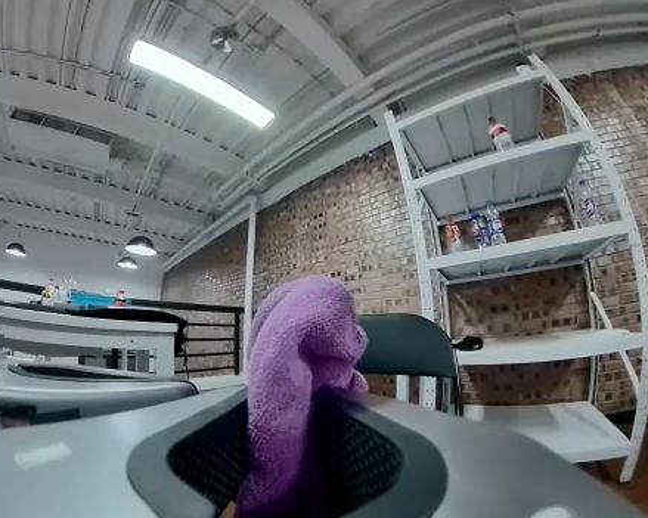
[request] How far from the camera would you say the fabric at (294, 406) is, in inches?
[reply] 2.8 in
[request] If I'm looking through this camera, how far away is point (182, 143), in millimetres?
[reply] 2118 mm
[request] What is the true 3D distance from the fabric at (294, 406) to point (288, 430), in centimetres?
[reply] 1.0 cm
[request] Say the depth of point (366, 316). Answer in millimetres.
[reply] 695 mm
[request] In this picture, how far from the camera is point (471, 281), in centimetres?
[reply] 138.6 cm
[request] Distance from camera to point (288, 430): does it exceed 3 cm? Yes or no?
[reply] yes
